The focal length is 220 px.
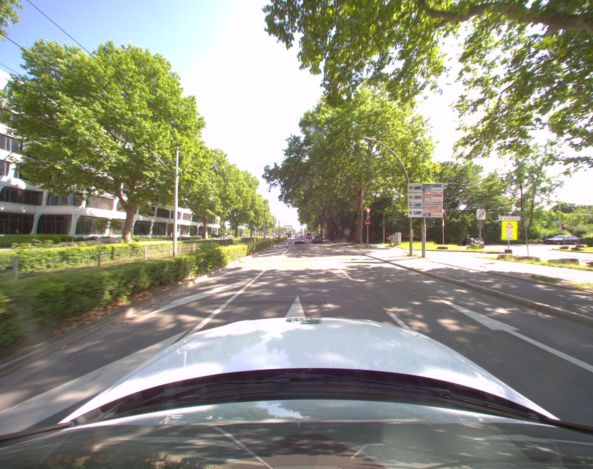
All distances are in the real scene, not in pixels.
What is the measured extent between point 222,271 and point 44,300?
6610mm

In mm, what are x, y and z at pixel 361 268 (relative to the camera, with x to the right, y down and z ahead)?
(2803, 1624, 10204)

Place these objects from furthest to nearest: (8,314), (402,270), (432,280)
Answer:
1. (402,270)
2. (432,280)
3. (8,314)

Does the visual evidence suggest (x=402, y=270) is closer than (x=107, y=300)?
No

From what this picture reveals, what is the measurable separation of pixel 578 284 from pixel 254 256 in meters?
15.6

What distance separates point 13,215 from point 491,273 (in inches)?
2113

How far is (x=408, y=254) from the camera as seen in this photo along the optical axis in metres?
15.5

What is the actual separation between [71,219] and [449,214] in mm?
60156

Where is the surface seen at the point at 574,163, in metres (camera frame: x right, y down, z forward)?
(8.72, -2.18, 7.05)

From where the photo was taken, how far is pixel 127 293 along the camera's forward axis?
4.88 m

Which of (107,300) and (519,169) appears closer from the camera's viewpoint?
(107,300)

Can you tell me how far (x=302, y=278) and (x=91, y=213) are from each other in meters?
45.6

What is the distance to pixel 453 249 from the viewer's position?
19.5 metres

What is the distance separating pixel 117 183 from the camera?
25.4 m

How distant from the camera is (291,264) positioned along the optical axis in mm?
11571

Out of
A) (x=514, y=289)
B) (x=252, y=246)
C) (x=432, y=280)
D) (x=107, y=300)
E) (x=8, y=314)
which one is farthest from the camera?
(x=252, y=246)

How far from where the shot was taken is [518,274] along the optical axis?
25.4 feet

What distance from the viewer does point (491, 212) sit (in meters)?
34.1

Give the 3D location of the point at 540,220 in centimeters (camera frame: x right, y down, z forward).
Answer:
(4174, -221, 3859)

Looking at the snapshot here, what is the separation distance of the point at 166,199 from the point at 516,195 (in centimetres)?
6218

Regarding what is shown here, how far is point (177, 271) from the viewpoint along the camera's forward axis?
22.3 ft

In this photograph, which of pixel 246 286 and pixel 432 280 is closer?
pixel 246 286

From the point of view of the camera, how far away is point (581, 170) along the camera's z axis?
638cm
